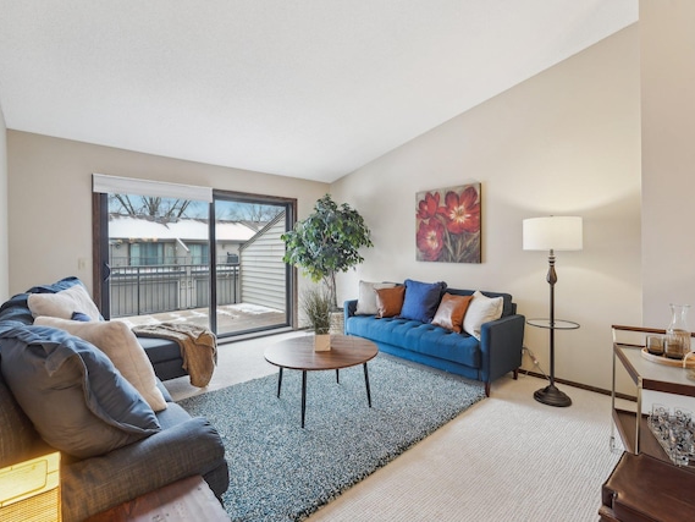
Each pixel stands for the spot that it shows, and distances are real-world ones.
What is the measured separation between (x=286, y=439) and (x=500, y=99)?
11.8ft

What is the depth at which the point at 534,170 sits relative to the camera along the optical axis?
3.24 meters

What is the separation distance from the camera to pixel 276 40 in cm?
247

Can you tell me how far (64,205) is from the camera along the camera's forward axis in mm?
3426

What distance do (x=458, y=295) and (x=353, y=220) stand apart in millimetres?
1721

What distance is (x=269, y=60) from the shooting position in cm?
264

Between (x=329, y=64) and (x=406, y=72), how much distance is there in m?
0.67

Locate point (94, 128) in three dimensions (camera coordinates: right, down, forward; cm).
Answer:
(-231, -121, 330)

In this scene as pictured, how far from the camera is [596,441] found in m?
2.11

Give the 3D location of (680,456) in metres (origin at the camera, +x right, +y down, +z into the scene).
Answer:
(1.34, 0.79, 1.33)

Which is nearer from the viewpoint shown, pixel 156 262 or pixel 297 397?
pixel 297 397

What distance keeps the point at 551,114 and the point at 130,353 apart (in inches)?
145

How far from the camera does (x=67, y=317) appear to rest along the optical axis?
7.24 feet

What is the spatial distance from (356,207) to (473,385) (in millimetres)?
3002

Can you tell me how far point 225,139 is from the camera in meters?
3.75

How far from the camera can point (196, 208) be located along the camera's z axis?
434 centimetres

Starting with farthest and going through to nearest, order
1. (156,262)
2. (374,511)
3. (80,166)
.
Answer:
(156,262) > (80,166) > (374,511)

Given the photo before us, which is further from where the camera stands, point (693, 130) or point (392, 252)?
point (392, 252)

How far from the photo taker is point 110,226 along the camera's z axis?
12.4 ft

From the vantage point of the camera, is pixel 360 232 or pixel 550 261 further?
pixel 360 232

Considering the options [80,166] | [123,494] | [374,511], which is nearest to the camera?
[123,494]

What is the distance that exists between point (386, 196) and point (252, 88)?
7.39ft

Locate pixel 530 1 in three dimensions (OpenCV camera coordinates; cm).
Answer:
(124, -175, 228)
